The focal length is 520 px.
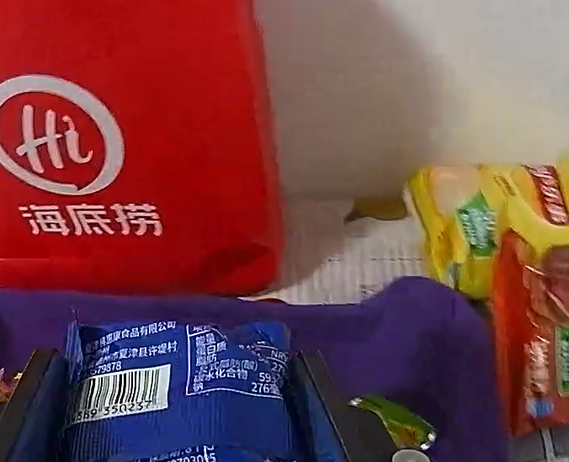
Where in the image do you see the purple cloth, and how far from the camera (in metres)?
(420, 331), 0.303 metres

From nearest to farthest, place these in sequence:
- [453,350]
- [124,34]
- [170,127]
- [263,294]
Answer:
1. [124,34]
2. [170,127]
3. [453,350]
4. [263,294]

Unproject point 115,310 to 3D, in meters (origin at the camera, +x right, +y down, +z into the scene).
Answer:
(-0.109, 0.053, 0.324)

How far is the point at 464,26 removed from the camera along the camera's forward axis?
0.344m

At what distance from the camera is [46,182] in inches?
11.00

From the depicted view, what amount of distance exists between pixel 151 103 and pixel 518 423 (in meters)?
0.266

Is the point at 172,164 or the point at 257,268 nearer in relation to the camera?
the point at 172,164

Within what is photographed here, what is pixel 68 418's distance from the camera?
9.3 centimetres

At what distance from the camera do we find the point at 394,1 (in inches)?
13.03

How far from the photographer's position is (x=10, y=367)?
1.032 feet

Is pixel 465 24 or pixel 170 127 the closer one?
pixel 170 127

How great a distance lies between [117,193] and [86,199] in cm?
2.2

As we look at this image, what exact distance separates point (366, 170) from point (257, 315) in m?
0.174

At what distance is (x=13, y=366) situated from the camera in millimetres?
316

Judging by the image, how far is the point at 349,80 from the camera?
0.374m

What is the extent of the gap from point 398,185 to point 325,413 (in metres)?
0.368

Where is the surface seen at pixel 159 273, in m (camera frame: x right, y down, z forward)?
(-0.083, 0.029, 0.337)

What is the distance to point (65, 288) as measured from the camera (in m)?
0.353

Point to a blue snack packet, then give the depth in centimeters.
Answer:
(184,415), 9.2 centimeters
